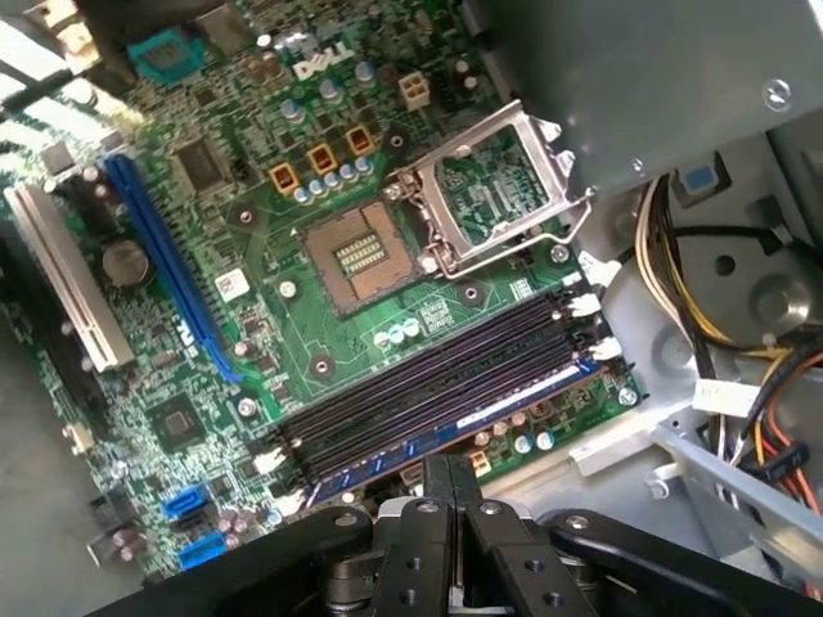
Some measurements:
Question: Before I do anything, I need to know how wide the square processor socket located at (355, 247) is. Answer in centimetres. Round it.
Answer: Something like 4 centimeters.

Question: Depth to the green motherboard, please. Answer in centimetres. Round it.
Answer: The camera is 22 centimeters from the green motherboard.

